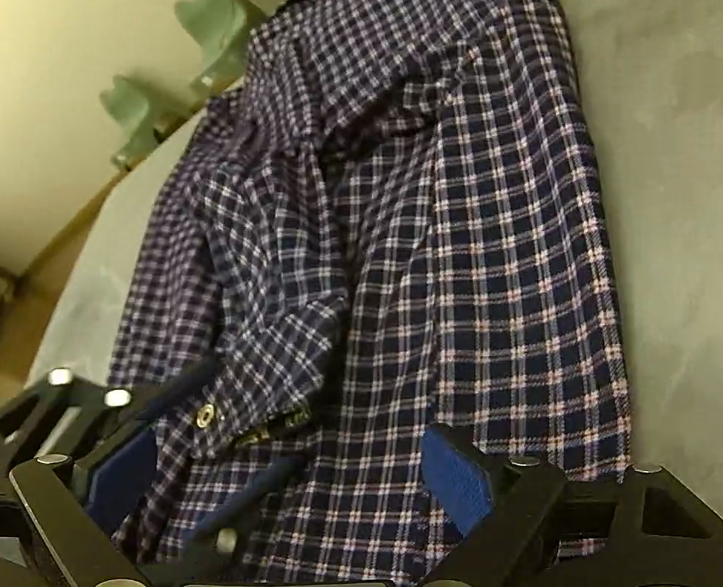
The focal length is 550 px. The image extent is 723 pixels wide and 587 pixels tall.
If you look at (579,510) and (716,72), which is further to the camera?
(716,72)

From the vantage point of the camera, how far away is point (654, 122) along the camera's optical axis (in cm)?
19.3

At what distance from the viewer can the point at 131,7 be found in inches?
71.03

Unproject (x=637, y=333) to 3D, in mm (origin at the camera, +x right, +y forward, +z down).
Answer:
(89, 161, 11)

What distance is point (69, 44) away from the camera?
78.42 inches

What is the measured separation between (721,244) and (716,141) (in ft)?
0.150

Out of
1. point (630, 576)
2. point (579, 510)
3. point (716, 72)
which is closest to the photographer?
point (630, 576)

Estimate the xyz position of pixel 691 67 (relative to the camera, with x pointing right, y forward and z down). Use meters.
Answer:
(0.143, 0.190, -0.096)

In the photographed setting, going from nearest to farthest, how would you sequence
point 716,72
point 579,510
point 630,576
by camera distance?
point 630,576
point 579,510
point 716,72

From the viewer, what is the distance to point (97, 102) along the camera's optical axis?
2307 mm

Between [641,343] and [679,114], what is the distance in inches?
3.90

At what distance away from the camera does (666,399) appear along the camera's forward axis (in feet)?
0.466

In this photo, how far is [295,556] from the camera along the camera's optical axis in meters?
0.217

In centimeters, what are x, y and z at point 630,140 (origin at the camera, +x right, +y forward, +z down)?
(11.0, 19.9, -6.3)

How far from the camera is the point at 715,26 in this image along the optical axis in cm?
18.8

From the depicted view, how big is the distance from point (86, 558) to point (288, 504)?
0.187 m

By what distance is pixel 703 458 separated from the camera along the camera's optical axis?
0.125 metres

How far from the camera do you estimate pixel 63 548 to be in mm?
60

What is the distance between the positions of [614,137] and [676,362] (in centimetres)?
10.3

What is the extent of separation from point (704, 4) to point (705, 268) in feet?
0.484

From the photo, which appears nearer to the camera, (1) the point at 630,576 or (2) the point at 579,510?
(1) the point at 630,576

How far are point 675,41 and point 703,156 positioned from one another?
75 mm
